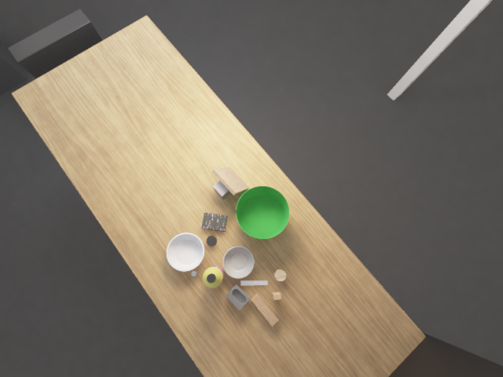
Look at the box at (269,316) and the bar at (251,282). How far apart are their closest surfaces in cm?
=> 2.8 centimetres
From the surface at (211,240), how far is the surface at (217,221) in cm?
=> 7.4 centimetres
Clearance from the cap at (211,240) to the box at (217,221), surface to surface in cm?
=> 2.2 centimetres
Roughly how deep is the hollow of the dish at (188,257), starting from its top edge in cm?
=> 4.0 centimetres
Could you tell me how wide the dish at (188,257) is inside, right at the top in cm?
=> 12.9 centimetres
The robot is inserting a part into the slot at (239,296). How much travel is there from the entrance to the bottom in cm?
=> 1.3 centimetres
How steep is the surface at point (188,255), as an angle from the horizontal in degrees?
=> 0 deg
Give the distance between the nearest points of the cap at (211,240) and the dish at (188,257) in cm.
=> 1.6 centimetres
